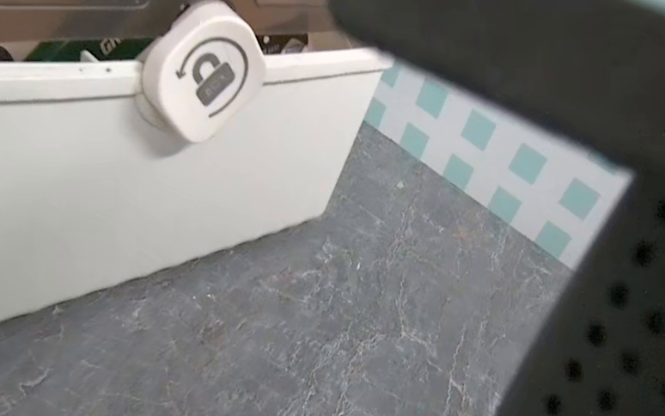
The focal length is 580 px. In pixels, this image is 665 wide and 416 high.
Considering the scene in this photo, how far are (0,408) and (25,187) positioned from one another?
0.10 meters

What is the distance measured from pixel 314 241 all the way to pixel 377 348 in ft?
0.32

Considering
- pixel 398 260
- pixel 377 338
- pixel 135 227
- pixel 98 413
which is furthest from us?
pixel 398 260

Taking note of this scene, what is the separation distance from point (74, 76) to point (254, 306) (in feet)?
0.57

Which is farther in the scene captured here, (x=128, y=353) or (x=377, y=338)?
(x=377, y=338)

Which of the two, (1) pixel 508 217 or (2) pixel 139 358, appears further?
(1) pixel 508 217

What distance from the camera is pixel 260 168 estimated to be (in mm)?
338

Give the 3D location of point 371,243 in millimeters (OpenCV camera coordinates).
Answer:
(32, 28, 446)

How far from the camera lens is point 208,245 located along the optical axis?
1.148 ft

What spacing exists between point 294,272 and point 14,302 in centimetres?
17.0

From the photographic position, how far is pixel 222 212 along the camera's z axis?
1.110 ft

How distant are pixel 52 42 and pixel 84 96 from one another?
0.061 feet

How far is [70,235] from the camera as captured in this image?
0.27 meters

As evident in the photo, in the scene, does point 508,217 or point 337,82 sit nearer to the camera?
point 337,82

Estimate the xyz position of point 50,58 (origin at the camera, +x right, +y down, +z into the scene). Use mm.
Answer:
(-99, -47, 220)

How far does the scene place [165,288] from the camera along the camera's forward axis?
1.115ft

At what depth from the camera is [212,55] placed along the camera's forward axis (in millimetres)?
242

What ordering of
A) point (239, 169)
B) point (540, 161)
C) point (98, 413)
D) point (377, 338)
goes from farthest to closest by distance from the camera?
1. point (540, 161)
2. point (377, 338)
3. point (239, 169)
4. point (98, 413)

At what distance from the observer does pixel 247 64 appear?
0.26 m

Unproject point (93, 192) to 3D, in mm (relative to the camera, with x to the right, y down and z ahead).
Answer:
(-102, -4, 259)

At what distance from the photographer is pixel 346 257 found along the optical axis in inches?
16.64

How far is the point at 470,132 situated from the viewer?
0.60 metres
